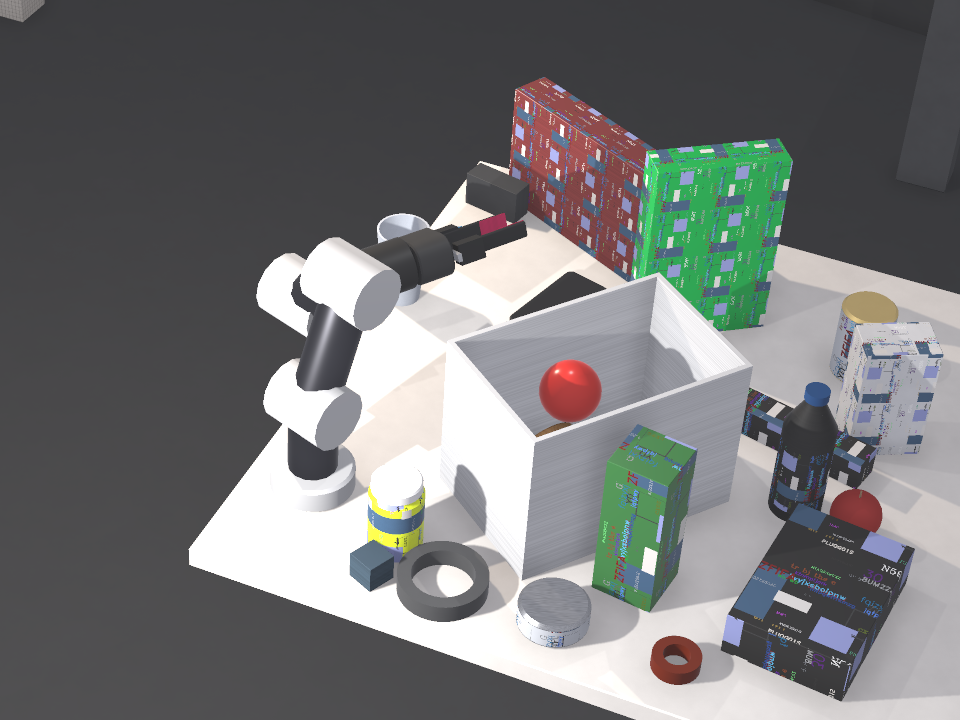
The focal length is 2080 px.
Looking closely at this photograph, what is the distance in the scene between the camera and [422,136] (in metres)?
4.59

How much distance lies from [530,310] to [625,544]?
543 millimetres

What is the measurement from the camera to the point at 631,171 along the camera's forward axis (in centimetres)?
280.9

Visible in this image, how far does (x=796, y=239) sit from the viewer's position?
436.9 centimetres

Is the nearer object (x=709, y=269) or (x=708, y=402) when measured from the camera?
(x=708, y=402)

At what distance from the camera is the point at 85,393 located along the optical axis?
152.63 inches

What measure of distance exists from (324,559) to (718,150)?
2.424ft

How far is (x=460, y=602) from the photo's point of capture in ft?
7.85

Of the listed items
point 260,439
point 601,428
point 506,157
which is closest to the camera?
point 601,428

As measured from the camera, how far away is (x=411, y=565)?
2435 millimetres

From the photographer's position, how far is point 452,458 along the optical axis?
2535 millimetres

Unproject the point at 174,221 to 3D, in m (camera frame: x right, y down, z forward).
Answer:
(-0.632, -0.286, 4.303)

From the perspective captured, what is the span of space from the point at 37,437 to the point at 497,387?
1496 mm

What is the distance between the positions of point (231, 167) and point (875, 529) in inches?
89.70

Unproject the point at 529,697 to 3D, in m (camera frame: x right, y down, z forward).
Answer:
(0.080, 0.546, 3.365)

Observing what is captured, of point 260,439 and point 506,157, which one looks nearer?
point 260,439

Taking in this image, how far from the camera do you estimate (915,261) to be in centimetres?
433.2
